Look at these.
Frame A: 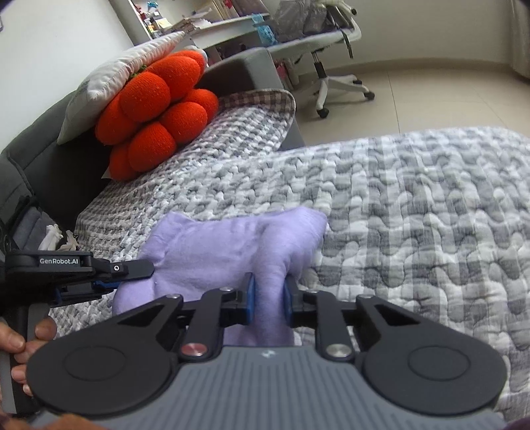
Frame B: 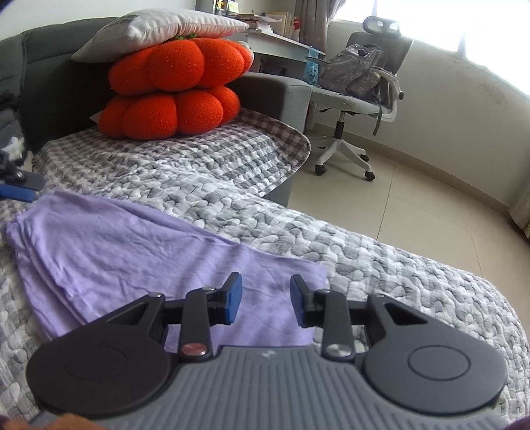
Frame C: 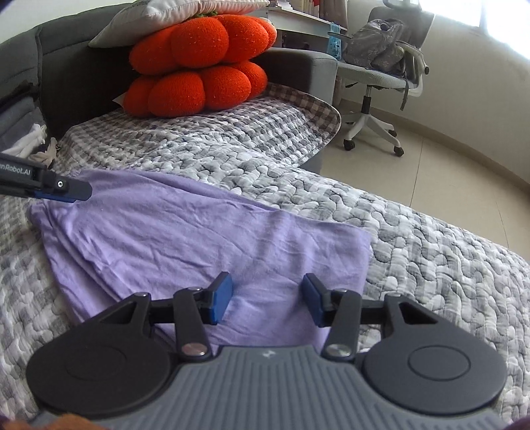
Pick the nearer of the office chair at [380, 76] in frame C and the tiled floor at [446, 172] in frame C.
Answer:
The office chair.
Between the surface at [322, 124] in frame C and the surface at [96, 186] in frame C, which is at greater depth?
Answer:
The surface at [322, 124] in frame C.
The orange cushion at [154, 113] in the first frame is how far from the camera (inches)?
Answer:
20.3 inches.
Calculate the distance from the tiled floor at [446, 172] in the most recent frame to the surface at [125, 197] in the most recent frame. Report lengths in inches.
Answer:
63.9 inches.
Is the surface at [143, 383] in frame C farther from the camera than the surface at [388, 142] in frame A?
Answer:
No.
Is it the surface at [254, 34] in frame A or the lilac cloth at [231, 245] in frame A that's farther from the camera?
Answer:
The surface at [254, 34] in frame A.
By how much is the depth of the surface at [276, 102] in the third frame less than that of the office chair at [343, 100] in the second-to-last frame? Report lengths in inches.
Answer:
20.1 inches.
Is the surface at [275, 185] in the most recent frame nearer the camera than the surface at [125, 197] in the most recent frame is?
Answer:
No.
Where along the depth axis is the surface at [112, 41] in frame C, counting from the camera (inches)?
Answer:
17.3 inches.
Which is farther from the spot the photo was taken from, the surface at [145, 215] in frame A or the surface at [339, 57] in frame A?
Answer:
The surface at [339, 57] in frame A.
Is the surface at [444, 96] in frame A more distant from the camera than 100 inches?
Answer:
No.
